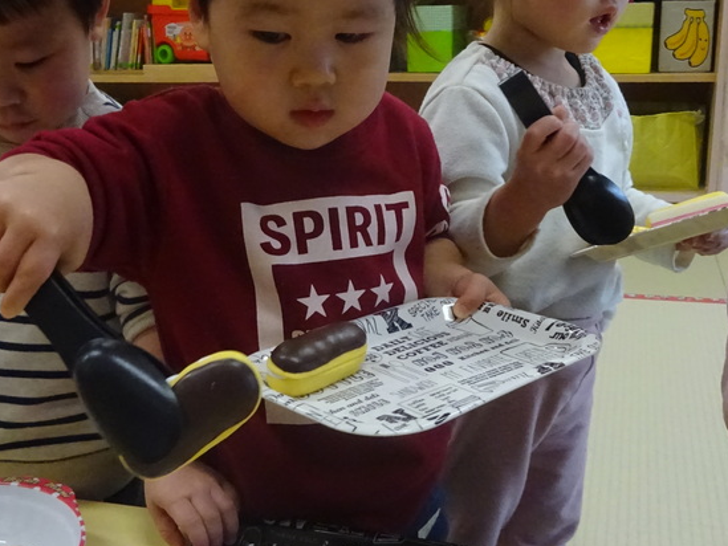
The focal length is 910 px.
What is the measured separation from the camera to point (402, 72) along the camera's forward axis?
2651mm

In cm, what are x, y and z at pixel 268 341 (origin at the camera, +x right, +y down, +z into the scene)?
(-7, 5, 63)

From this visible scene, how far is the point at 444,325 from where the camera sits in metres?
0.63

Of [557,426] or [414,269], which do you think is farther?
[557,426]

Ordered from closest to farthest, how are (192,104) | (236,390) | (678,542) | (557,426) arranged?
(236,390)
(192,104)
(557,426)
(678,542)

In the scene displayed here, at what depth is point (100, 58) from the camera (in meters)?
3.05

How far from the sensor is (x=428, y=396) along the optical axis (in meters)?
0.51

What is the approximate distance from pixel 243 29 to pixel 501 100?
404 mm

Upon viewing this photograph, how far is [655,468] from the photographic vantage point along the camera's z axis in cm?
154

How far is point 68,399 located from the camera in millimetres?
752

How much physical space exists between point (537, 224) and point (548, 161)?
7 cm

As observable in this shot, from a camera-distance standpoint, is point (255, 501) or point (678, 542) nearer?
point (255, 501)

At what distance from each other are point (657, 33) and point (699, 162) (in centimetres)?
39

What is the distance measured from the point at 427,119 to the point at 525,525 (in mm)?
512

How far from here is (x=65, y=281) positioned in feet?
1.42

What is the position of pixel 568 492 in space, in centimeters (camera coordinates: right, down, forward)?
(25, 26, 109)

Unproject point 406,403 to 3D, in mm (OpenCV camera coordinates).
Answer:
(23, 72, 501)

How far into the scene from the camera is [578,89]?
1.00 m

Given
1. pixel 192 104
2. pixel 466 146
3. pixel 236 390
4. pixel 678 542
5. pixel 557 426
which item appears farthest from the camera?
pixel 678 542

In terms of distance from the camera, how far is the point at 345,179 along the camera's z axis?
0.66 metres

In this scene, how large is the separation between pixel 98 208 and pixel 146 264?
9 centimetres

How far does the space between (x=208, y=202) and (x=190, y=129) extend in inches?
2.0

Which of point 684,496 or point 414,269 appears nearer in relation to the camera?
point 414,269
